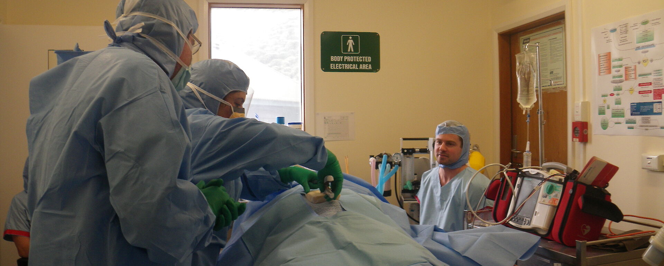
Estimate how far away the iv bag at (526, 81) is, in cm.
247.7
